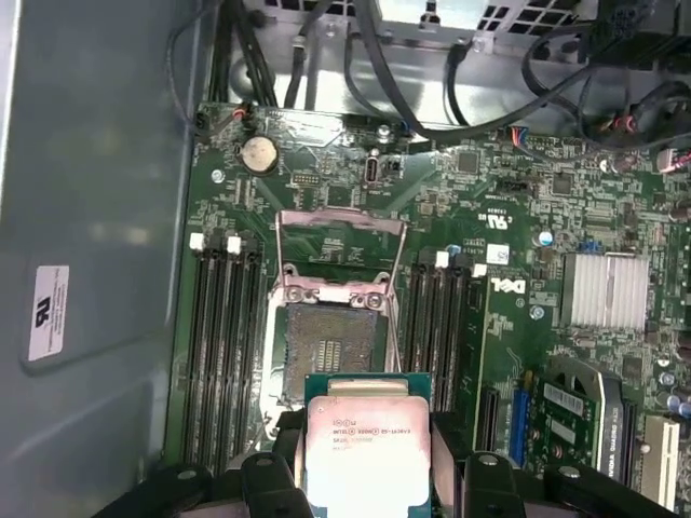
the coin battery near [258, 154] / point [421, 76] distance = 12 cm
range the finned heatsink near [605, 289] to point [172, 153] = 26 cm
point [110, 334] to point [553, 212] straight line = 25 cm
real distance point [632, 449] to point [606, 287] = 10 cm
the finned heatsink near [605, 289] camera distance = 25 cm
